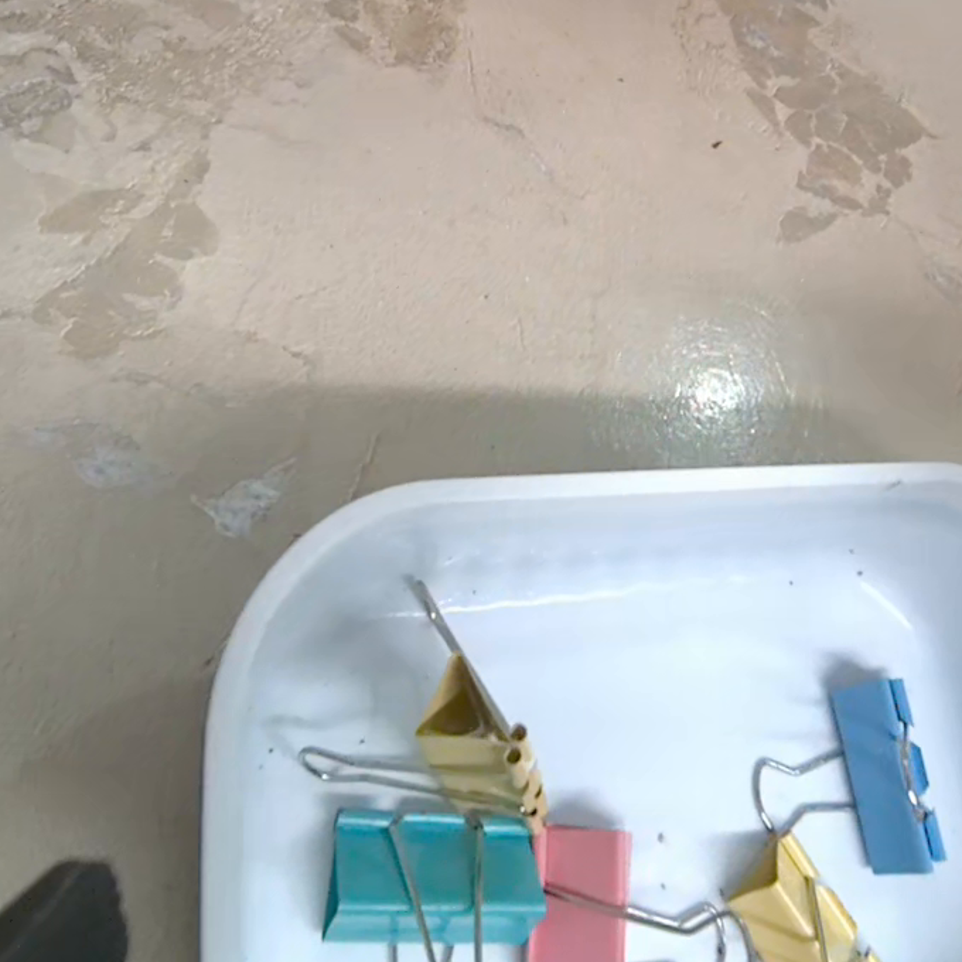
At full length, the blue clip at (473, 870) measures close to 50 mm.
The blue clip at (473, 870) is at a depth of 229 mm.
